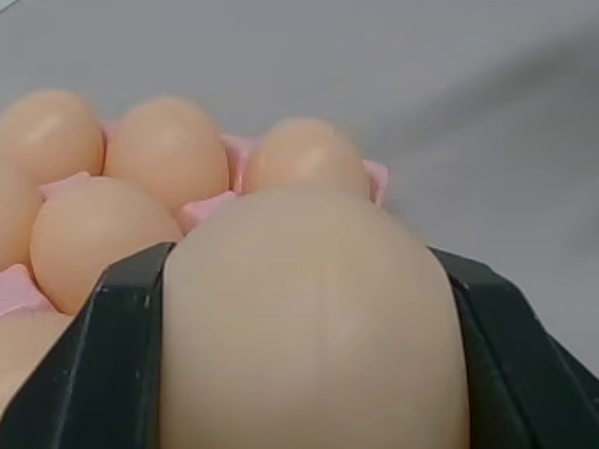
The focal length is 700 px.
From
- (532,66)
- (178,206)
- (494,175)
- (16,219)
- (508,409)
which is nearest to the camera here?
(508,409)

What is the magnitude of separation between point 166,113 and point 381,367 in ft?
0.506

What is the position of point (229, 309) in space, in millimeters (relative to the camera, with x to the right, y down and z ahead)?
(-8, 9, 73)

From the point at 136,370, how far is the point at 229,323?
0.011 metres

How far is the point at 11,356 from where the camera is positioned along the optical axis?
0.127m

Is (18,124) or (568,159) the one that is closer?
(18,124)

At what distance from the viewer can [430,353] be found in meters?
0.074

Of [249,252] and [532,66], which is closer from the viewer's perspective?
[249,252]

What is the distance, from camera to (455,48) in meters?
0.350

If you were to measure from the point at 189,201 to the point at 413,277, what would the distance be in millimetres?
129

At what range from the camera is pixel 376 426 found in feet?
0.226

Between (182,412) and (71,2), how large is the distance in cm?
34.6

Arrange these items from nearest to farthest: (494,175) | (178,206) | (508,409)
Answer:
(508,409)
(178,206)
(494,175)

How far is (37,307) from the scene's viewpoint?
15.4 centimetres

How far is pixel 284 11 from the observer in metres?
0.374

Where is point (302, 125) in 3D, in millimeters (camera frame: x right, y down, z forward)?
(0, -30, 211)

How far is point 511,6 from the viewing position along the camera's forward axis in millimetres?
397

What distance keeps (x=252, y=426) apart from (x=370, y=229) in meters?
0.026

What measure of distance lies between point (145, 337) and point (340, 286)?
0.069 feet

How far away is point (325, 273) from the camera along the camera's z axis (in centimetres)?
7.4

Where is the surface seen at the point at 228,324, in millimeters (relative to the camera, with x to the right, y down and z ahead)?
(-8, 11, 72)

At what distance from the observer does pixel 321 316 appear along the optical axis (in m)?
0.072

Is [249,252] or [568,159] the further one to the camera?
[568,159]
